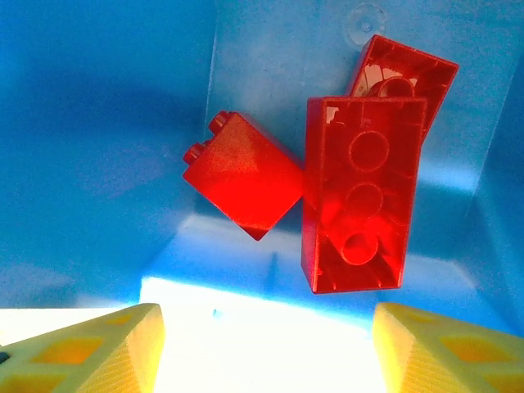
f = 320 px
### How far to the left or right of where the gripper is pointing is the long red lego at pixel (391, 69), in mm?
Right 48 millimetres

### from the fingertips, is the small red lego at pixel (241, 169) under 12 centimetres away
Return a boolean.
True

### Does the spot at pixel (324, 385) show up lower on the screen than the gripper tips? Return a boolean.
True

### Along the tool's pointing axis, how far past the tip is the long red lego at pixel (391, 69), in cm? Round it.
6 centimetres

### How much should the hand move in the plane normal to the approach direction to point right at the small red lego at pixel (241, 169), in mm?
Left 9 millimetres / up 33 millimetres

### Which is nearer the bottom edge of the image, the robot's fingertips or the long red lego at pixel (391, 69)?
The robot's fingertips

